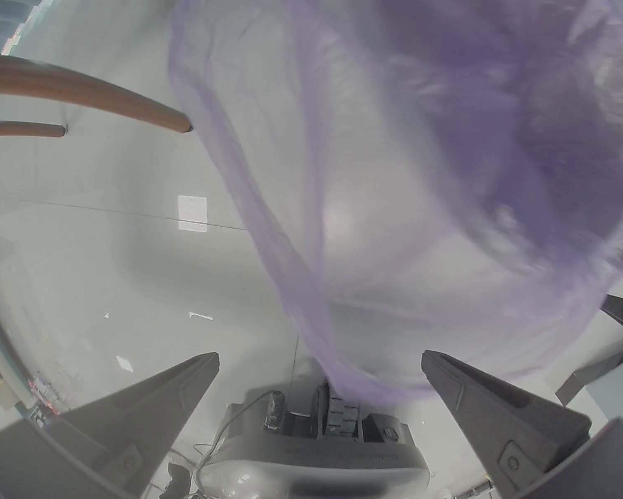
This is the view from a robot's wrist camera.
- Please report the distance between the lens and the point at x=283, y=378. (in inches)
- 17.4in
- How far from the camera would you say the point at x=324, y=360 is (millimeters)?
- 406mm
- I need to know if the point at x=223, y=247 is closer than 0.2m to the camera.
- no
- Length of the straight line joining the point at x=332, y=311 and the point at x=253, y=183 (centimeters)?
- 24.6cm
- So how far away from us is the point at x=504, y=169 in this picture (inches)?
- 9.1in
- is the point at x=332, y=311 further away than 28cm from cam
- yes
